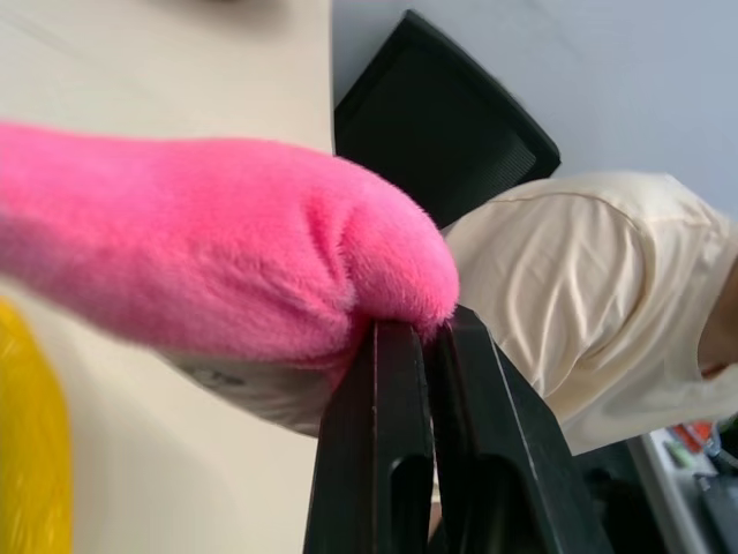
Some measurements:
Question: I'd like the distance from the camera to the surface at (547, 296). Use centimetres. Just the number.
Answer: 45.4

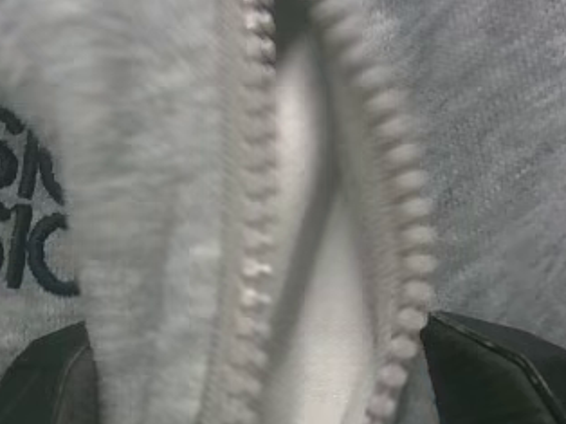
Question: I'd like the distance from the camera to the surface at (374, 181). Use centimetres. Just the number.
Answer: 9.7

